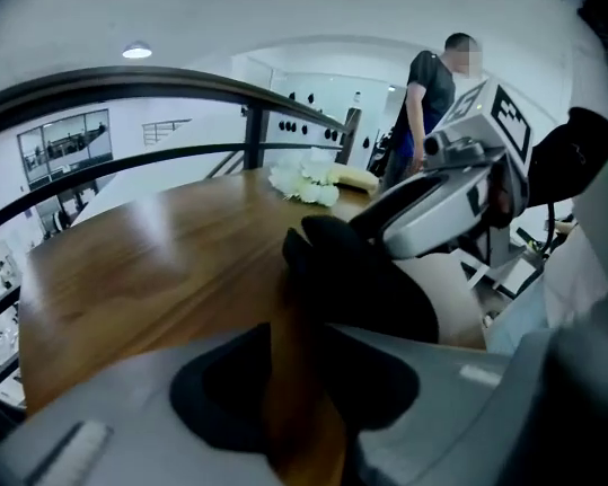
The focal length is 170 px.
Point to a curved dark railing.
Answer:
[152, 84]

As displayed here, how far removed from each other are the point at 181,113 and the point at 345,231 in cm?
450.2

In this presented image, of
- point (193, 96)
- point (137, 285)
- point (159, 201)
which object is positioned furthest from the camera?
point (193, 96)

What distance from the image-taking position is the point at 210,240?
0.636ft

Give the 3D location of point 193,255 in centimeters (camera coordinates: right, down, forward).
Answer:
(-12.3, 1.4, 16.8)

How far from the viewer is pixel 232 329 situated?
0.391ft

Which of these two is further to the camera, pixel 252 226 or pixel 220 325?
pixel 252 226

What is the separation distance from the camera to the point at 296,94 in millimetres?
3083

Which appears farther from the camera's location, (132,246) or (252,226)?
(252,226)

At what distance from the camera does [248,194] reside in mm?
327

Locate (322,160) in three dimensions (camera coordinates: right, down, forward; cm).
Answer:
(3.7, -16.3, 31.7)

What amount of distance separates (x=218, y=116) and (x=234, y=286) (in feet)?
8.005

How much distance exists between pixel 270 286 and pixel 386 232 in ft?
0.379

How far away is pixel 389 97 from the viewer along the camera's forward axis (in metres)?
2.706

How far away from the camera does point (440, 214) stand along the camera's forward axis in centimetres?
8.6

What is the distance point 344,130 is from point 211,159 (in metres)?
1.513

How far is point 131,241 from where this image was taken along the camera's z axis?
0.153 m

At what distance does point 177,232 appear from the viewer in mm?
189
